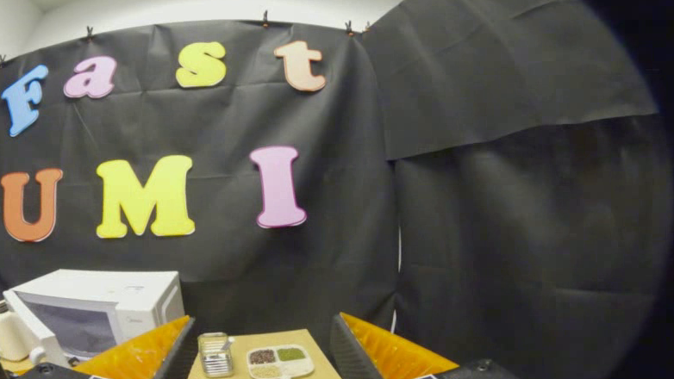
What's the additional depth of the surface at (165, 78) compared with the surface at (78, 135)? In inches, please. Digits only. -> 7.1
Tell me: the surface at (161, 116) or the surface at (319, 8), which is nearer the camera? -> surface at (161, 116)
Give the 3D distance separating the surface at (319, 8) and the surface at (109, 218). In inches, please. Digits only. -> 59.0
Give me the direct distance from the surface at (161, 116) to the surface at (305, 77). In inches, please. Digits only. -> 22.8
